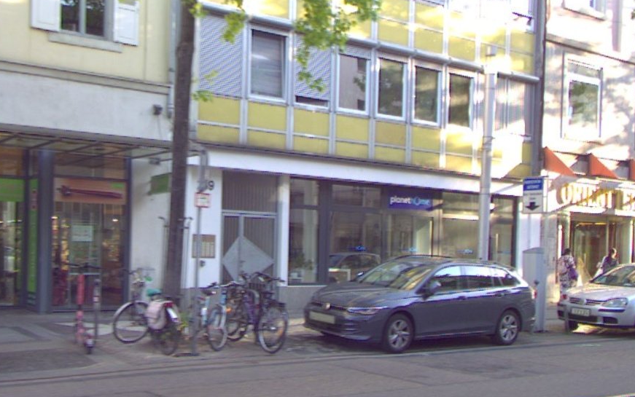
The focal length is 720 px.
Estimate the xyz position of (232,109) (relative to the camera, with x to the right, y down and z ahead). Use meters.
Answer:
(-1.92, -1.90, 16.05)

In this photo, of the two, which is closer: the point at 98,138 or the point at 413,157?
the point at 98,138

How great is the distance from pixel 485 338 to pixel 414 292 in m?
2.09

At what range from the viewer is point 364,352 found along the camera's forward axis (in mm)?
10570

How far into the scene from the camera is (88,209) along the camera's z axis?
1609 cm

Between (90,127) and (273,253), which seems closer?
(90,127)

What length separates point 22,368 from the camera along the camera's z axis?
26.7 feet

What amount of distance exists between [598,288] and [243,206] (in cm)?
797

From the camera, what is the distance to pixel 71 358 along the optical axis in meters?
9.07

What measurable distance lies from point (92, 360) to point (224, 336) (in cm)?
270

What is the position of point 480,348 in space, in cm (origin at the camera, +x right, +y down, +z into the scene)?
(249, 229, 1185)

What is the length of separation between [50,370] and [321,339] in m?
4.97

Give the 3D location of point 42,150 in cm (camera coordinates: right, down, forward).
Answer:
(-525, -91, 1317)

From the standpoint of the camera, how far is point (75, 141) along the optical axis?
40.7 feet

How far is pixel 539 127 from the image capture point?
23.4 meters

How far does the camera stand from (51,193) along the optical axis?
13.2 m

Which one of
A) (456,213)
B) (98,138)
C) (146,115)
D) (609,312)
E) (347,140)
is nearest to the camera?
(98,138)

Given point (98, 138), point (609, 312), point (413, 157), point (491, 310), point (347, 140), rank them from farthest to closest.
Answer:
point (413, 157)
point (347, 140)
point (609, 312)
point (491, 310)
point (98, 138)

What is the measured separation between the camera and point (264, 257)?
54.6ft

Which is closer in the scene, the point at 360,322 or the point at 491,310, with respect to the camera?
the point at 360,322

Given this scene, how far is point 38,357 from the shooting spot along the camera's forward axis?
28.8 ft

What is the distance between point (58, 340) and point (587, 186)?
1969 cm

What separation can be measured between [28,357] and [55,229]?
24.3 feet
